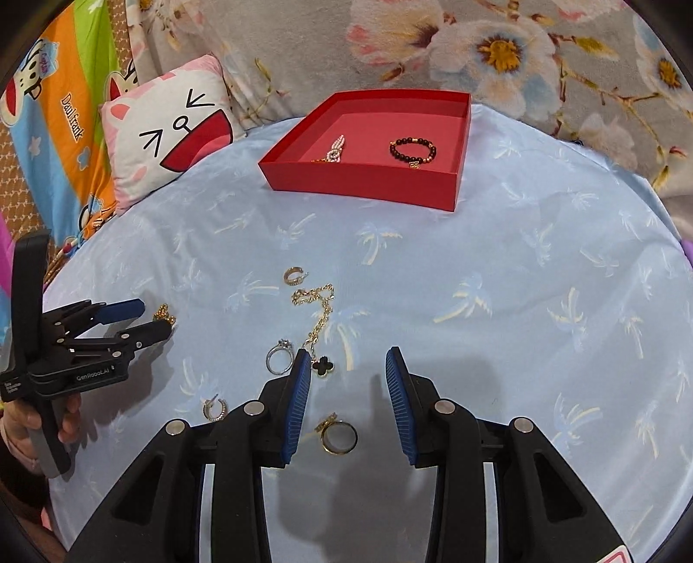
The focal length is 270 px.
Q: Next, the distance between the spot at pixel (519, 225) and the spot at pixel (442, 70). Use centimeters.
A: about 31.7 centimeters
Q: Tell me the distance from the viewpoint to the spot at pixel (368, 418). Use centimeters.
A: about 14.0 centimeters
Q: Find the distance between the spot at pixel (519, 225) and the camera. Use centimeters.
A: about 21.7 centimeters
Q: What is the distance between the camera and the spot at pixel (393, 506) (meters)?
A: about 0.104 meters
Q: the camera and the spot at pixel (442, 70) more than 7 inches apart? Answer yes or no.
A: yes
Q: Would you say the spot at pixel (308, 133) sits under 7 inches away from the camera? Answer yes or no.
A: no
